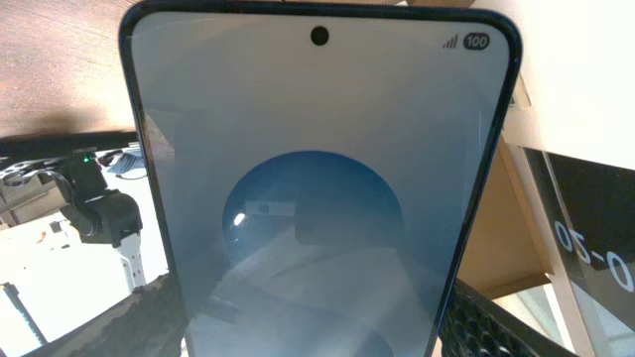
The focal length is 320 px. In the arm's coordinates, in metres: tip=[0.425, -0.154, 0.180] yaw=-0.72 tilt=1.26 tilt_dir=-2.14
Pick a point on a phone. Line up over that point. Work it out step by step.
Phone: at (320, 109)
Where the gripper would land: (314, 293)
Error right in the image ≈ 0.023 m
Error up in the image ≈ 0.022 m
Image right, in the arm's axes = (cos(yaw), sin(yaw)) = (cos(-0.72), sin(-0.72)) = (0.752, -0.659)
Image up, in the arm's axes = (-sin(yaw), cos(yaw)) = (0.659, 0.752)
Move = error right × image right + error up × image up = 0.023 × (0.752, -0.659) + 0.022 × (0.659, 0.752) = (0.032, 0.001) m
Goal = tip + move = (0.425, -0.154) + (0.032, 0.001) = (0.457, -0.153) m
Distance to move = √(0.032² + 0.001²) = 0.032 m
Lined up before moving (within 0.02 m)? 0.032 ≥ 0.02, so no
